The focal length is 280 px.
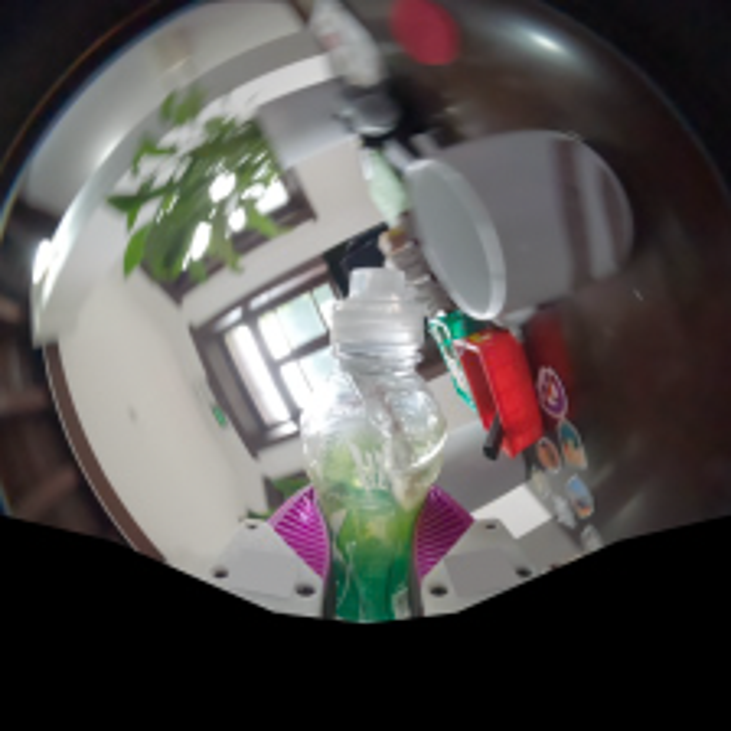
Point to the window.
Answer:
(279, 337)

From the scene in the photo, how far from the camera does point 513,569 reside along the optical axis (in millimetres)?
59

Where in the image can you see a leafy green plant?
(197, 181)

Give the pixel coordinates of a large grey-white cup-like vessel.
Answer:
(517, 217)

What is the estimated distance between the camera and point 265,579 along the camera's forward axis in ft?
0.195
